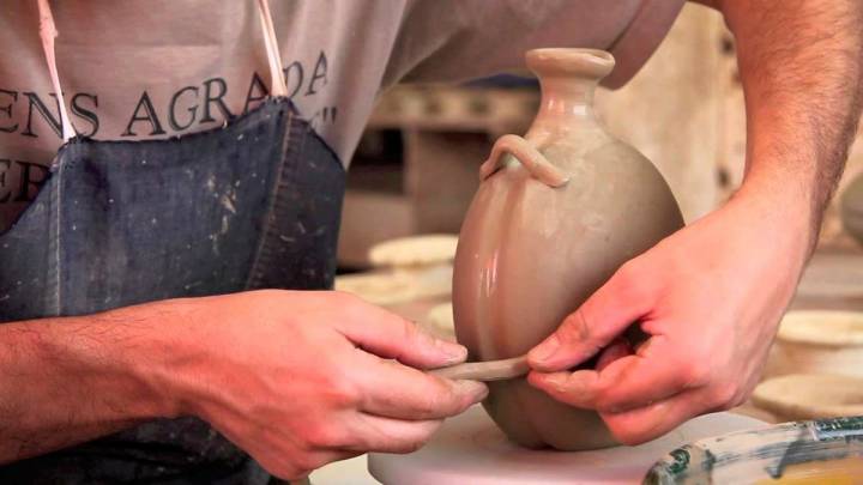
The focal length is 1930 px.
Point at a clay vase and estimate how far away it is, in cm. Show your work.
Location: (550, 240)
Endpoints: (511, 437), (586, 49)
Apparent size = √((586 - 511)² + (437 - 49)²) = 395 px
Actual size ≈ 22.7 cm
Distance = focal length × actual size / apparent size = 1930 × 22.7 / 395 = 110.9 cm
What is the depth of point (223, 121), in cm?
129.0
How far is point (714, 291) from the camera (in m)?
1.035
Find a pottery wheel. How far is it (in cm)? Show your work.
Location: (516, 464)
Endpoints: (372, 467), (764, 424)
Apparent size = √((764 - 372)² + (467 - 424)²) = 394 px
Actual size ≈ 22.3 cm
Distance = focal length × actual size / apparent size = 1930 × 22.3 / 394 = 109.2 cm
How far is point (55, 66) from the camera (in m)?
1.226
